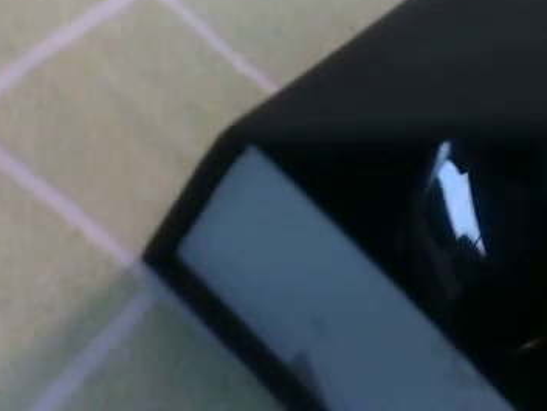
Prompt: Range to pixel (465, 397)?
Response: Approx. 4.6 in

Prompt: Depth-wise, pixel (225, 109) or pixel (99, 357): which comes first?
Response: Pixel (99, 357)

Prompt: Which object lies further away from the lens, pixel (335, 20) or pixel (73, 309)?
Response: Pixel (335, 20)

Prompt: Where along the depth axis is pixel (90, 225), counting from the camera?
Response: Approx. 5.6 in

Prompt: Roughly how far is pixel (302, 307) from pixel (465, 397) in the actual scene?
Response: Approx. 0.9 in

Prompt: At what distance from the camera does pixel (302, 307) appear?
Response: Approx. 4.9 in

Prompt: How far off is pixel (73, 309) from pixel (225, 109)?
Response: Approx. 1.8 in

